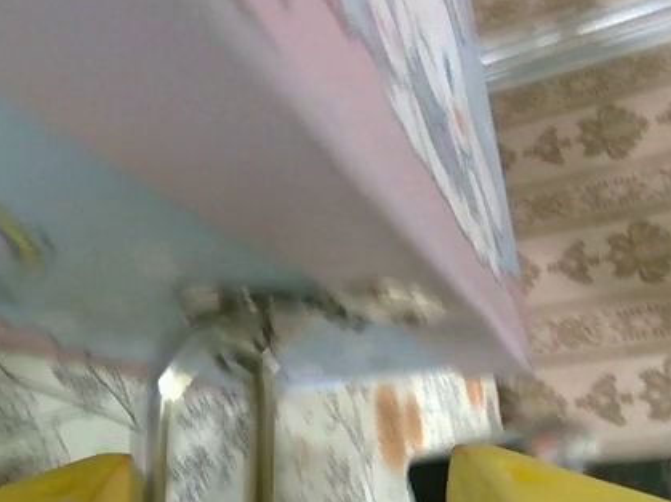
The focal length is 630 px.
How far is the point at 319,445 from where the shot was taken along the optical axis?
0.208 meters

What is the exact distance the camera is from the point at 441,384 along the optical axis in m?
0.393

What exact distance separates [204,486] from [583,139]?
0.674 meters

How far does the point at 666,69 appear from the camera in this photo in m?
0.706

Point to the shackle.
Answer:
(263,493)

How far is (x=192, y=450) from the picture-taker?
0.142 metres

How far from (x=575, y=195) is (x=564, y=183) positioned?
2.0 cm

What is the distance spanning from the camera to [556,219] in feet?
2.292

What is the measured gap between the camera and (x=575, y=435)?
136mm

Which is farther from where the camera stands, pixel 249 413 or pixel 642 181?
pixel 642 181

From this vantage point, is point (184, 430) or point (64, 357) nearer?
point (64, 357)

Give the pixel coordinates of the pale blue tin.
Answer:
(5,155)

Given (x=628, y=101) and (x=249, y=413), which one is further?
(x=628, y=101)

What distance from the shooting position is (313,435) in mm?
205

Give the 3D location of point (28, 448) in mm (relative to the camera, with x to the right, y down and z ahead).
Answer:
(-51, 33, 99)

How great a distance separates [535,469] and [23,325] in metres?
0.082

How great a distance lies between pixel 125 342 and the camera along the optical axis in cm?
11.3

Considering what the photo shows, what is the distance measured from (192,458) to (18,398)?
2.04 inches

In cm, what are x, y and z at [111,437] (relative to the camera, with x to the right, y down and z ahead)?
(-4.4, 3.6, 11.8)
